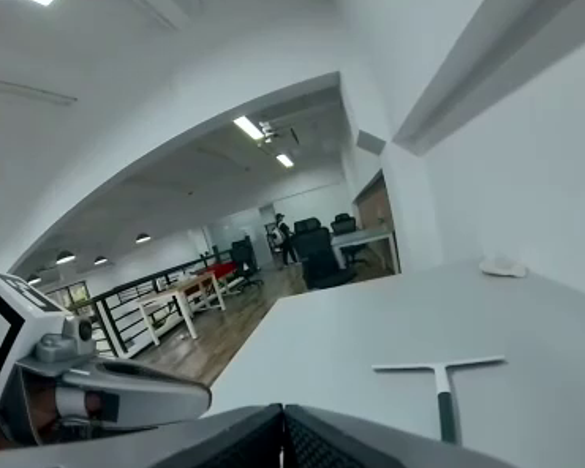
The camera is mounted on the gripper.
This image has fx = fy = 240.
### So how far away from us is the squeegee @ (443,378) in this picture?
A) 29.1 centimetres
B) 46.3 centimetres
A)

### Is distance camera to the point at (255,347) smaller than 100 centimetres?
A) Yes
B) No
A)

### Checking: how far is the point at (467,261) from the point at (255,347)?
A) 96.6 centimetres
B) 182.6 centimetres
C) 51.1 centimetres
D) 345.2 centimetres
A)

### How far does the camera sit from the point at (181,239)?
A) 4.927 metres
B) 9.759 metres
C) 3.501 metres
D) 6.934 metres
A)

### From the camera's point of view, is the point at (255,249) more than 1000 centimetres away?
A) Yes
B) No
B)

